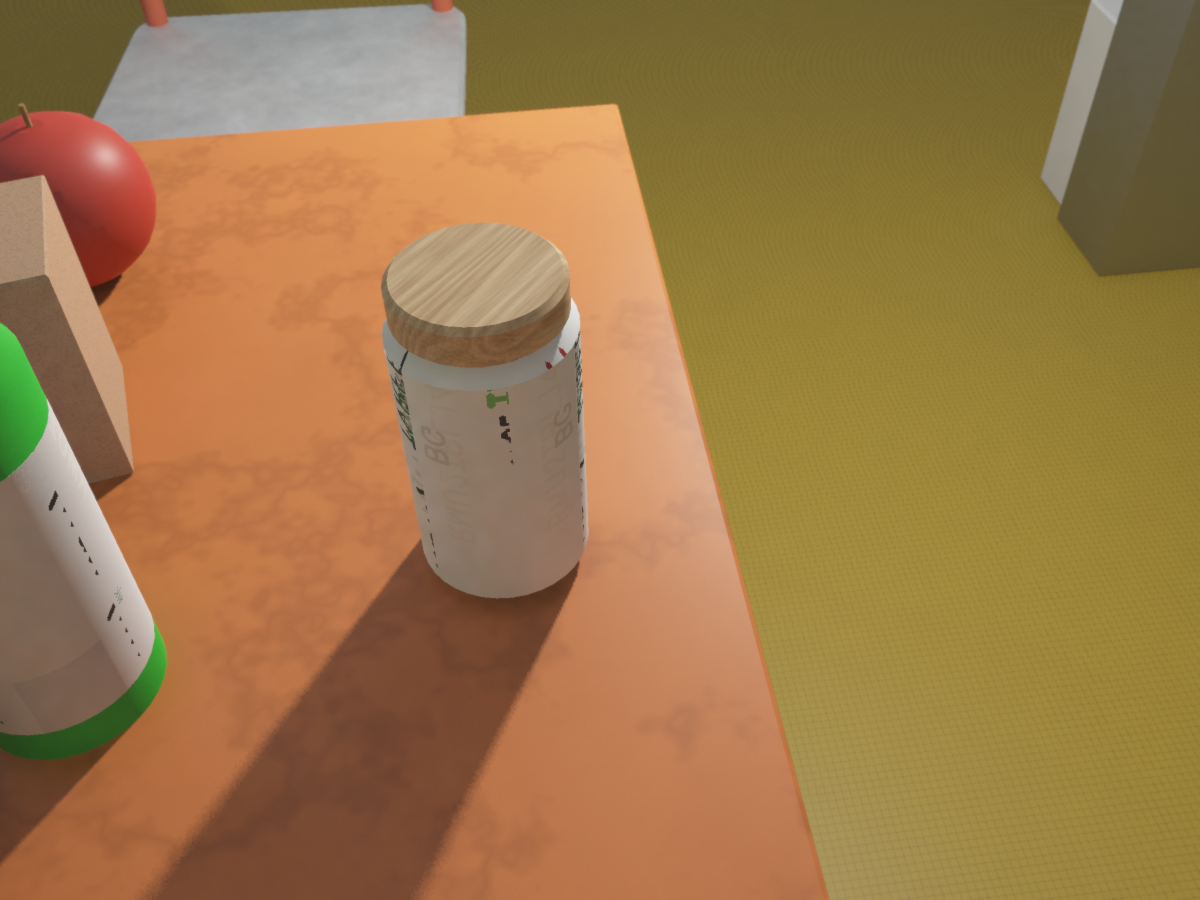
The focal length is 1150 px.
The image puts the surface at 730,358 at a depth of 173.2 centimetres.
From the camera's viewpoint, the farther of the surface at 44,495 and the surface at 685,664 is the surface at 685,664.
The z-distance from the camera to the surface at 433,485 is 37.1 centimetres.
Taking depth into account, the surface at 276,215 and the jar near 489,405 are 30.2 centimetres apart.
distance from the surface at 296,35 to the surface at 44,495 is roughly 133.5 centimetres
The distance between the lens and the jar near 489,405 is 33.9 centimetres.
In this photo, of the surface at 441,571 and the surface at 296,35, the more distant one is the surface at 296,35.
distance from the surface at 433,485 to the surface at 685,664 is roughly 10.4 centimetres
